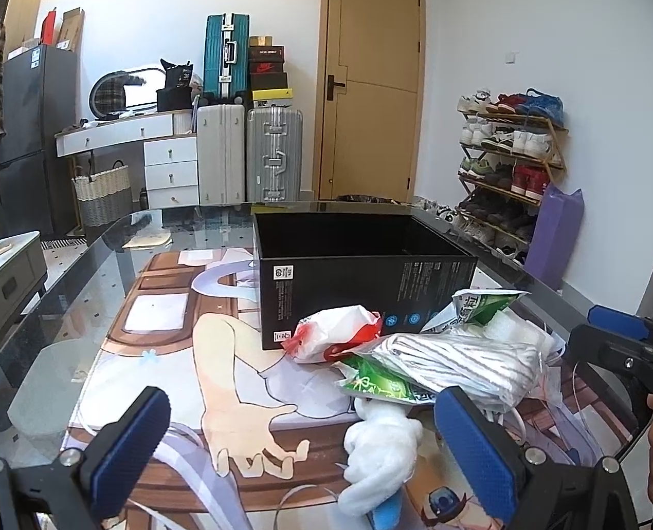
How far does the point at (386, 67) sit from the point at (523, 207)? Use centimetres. 159.0 cm
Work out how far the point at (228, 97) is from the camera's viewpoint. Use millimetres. 1687 mm
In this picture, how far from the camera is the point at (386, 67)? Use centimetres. 222.8 cm
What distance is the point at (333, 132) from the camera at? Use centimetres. 238.2 cm
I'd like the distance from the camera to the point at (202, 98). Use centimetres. 165.3 cm
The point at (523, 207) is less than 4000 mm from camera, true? Yes
